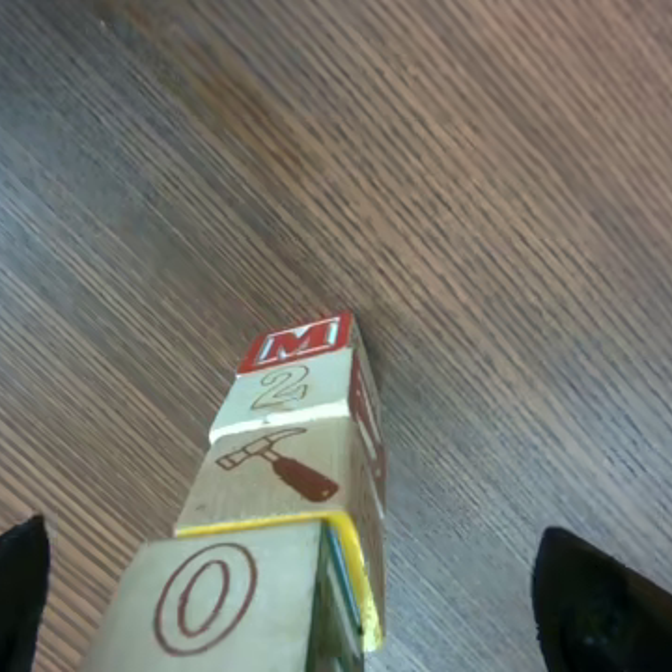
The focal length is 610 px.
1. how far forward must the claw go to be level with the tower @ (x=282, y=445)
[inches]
0.9 in
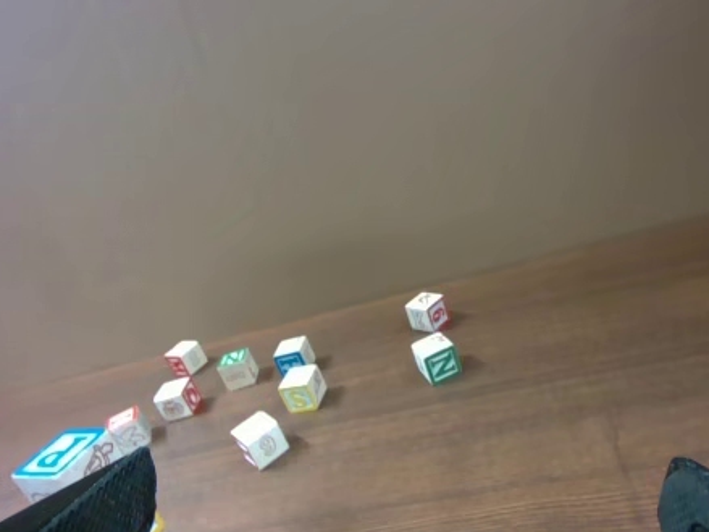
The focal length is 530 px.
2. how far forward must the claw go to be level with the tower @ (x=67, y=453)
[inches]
4.0 in
